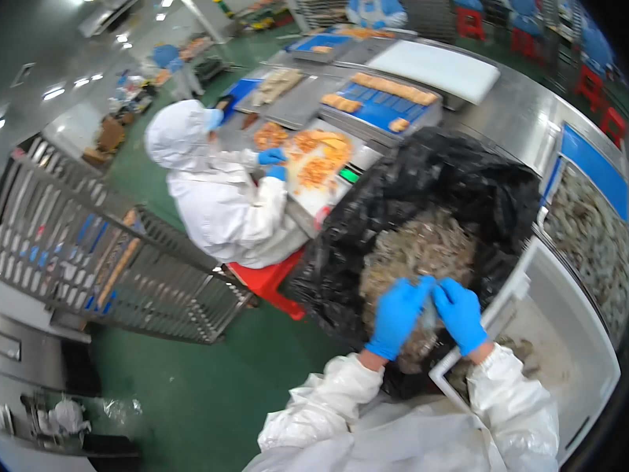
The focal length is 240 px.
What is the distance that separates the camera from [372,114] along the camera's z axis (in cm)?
89.2

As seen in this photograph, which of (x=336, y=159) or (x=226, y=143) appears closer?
(x=336, y=159)

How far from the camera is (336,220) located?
24.01 inches

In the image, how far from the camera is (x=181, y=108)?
53.3 cm

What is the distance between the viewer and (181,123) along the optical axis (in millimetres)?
548

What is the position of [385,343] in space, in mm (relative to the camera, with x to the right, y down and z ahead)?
(113, 166, 337)

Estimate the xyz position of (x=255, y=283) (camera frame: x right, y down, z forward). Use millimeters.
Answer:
(-282, 230, 1136)

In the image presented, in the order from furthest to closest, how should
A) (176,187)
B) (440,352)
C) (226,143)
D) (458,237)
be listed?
(226,143), (176,187), (458,237), (440,352)

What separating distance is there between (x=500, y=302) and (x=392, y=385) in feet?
0.909

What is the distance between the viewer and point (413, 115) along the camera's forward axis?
79.3 cm

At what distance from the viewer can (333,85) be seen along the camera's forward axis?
43.34 inches

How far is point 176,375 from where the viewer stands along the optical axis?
69.25 inches

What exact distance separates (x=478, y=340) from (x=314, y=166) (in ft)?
2.742

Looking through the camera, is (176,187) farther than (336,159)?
No

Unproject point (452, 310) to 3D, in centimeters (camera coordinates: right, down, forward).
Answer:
(21.8, 11.6, 32.3)

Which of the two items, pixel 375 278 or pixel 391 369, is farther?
pixel 375 278

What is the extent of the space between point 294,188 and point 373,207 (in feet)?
1.472

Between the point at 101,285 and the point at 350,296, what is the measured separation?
106.6cm

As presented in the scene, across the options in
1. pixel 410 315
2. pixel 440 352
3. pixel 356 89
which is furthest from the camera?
pixel 356 89

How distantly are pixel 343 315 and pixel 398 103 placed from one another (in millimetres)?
843

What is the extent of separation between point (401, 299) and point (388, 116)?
0.776 metres

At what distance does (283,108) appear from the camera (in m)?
1.271

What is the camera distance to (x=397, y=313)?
349mm
